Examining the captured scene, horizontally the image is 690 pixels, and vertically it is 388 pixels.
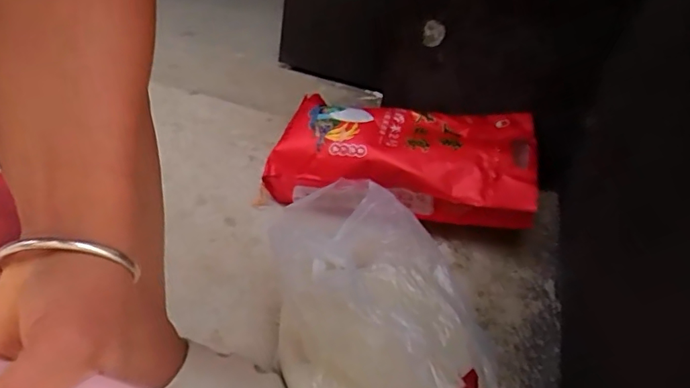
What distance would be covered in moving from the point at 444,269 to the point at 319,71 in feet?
2.518

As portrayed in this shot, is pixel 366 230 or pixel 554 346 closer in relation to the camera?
pixel 366 230

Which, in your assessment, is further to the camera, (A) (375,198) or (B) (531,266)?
(B) (531,266)

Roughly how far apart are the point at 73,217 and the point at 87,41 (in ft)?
0.324

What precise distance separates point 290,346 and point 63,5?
1.541ft

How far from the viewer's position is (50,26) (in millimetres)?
289

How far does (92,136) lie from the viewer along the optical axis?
0.924 feet

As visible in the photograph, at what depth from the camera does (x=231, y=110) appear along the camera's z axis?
3.663 feet

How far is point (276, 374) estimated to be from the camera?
658 millimetres

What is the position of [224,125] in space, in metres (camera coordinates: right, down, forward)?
(-0.247, -0.140, 1.086)

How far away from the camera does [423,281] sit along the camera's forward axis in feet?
2.152

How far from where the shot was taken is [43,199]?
27.1 centimetres

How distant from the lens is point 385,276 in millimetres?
656

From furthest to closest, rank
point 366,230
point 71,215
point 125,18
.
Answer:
point 366,230 > point 125,18 > point 71,215

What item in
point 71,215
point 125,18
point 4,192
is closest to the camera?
point 71,215

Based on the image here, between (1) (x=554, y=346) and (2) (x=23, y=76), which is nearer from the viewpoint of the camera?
(2) (x=23, y=76)

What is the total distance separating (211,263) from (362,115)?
1.144ft

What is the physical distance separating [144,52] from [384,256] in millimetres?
417

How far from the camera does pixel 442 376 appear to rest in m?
0.623

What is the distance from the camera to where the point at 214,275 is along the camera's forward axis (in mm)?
794

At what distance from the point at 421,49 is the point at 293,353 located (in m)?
0.664

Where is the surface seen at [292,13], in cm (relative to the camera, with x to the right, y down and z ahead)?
(-12.2, -42.4, 124.6)

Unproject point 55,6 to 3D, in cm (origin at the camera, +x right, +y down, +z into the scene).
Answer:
(-15.9, -10.3, 29.0)
